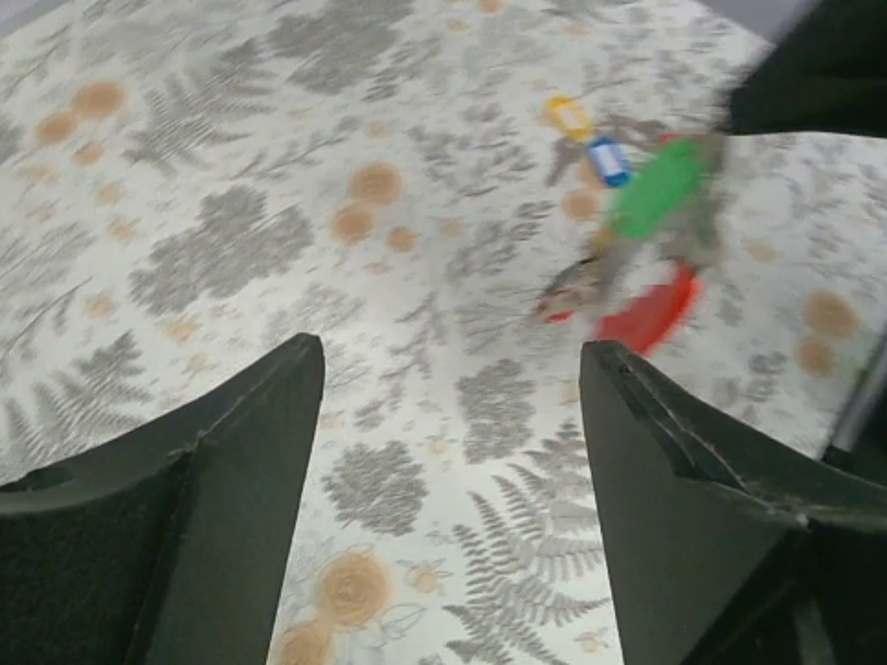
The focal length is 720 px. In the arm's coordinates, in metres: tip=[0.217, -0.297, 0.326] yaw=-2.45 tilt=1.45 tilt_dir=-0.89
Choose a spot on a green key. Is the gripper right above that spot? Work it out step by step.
Green key: at (671, 173)
Where the gripper would land: (395, 590)
Error right in the image ≈ 0.090 m
Error up in the image ≈ 0.111 m
Image right, in the arm's axes = (cos(yaw), sin(yaw)) = (cos(-2.45), sin(-2.45)) = (-0.770, -0.638)
Image up, in the arm's axes = (-sin(yaw), cos(yaw)) = (0.638, -0.770)
Move = error right × image right + error up × image up = 0.090 × (-0.770, -0.638) + 0.111 × (0.638, -0.770) = (0.002, -0.143) m
Target = tip + move = (0.217, -0.297) + (0.002, -0.143) = (0.219, -0.440) m
Distance to move = √(0.002² + (-0.143)²) = 0.143 m
Lined up (within 0.02 m)? 0.143 ≥ 0.02, so no
